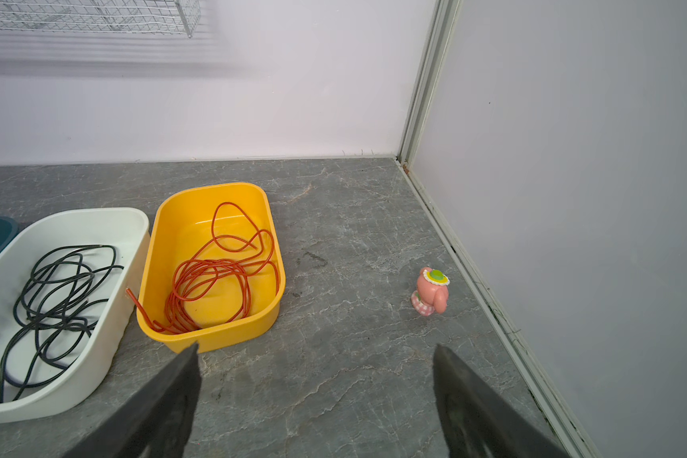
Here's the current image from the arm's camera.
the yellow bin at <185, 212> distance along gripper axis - 338 mm.
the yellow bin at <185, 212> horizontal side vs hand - Left.
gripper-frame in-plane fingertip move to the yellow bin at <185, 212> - Left: 213 mm / down: 118 mm.
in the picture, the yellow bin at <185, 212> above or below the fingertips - Above.
